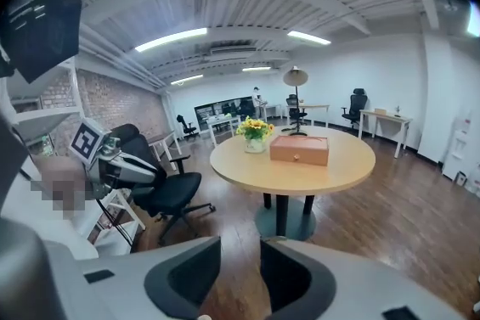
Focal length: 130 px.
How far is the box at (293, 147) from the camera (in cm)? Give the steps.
Physical size ≈ 22.7 cm
Endpoints: (270, 145), (328, 152)
Size in pixels = √((328 - 270)² + (152 - 145)²) = 58 px
Depth = focal length × physical size / size in pixels = 130 × 22.7 / 58 = 50.9 cm
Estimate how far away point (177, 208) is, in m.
0.855
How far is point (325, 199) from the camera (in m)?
1.184
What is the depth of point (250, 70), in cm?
455.0
